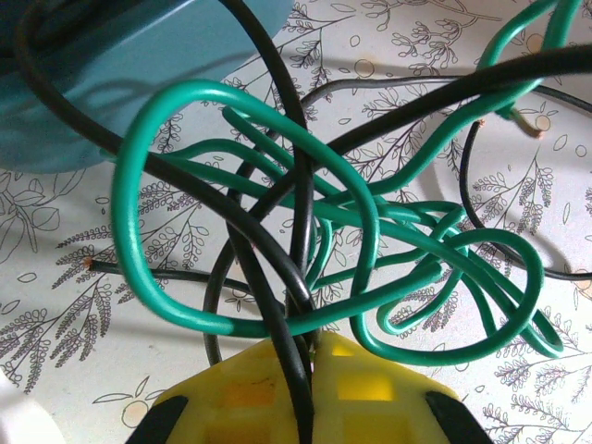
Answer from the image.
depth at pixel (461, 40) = 6.7 inches
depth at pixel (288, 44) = 6.0 inches
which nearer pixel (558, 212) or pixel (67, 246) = pixel (67, 246)
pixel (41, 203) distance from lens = 4.9 inches
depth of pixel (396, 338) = 5.4 inches
